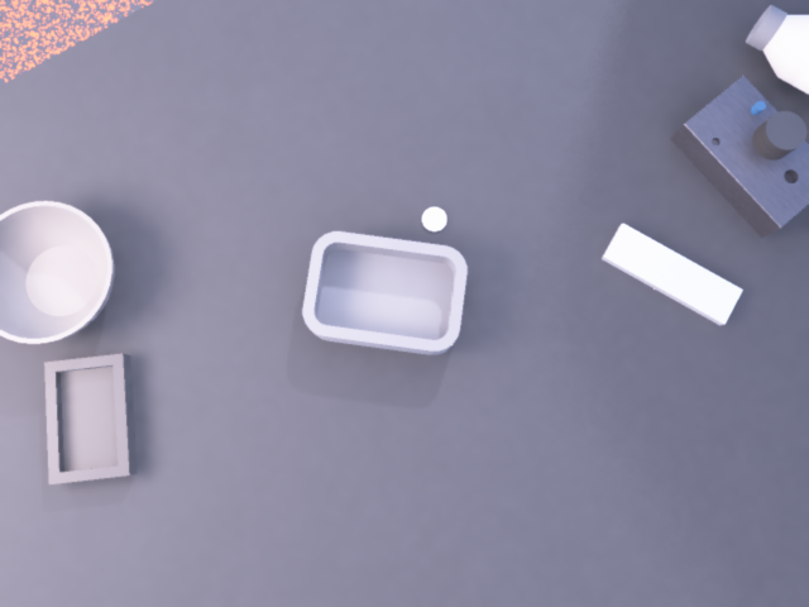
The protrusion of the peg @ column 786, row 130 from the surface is 2cm.
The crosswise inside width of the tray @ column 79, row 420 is 4cm.
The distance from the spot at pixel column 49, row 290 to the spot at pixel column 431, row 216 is 29cm.
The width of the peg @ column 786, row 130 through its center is 3cm.
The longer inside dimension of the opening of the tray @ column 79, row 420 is 7cm.
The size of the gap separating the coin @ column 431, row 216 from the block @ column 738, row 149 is 18cm.
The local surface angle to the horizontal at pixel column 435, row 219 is 0°.
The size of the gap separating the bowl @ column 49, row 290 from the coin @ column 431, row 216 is 22cm.
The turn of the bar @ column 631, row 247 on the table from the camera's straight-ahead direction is 60°.
